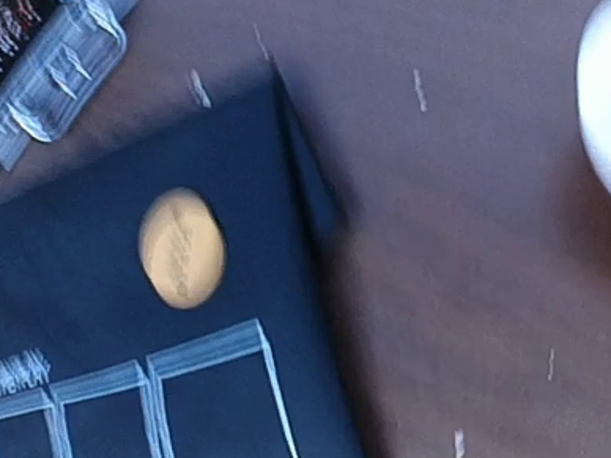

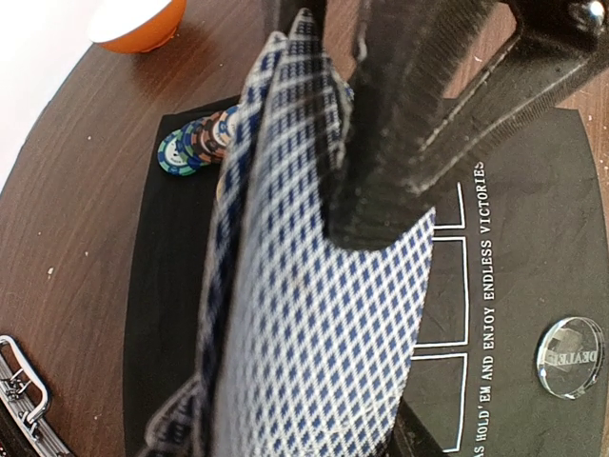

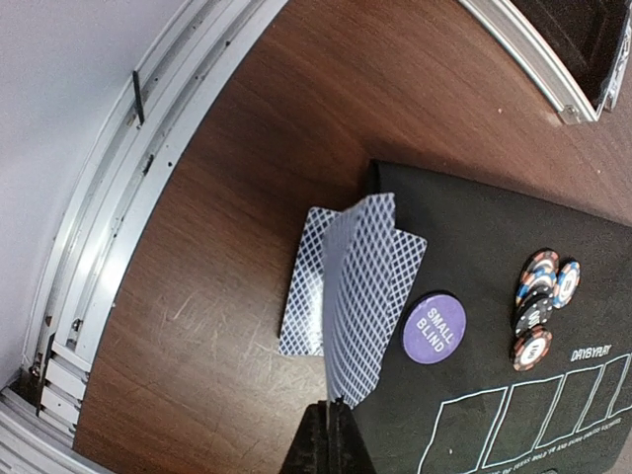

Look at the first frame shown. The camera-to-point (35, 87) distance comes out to 0.351m.
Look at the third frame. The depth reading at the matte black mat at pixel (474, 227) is 0.188m.
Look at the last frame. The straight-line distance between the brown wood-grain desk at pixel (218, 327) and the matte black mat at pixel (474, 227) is 0.162m.
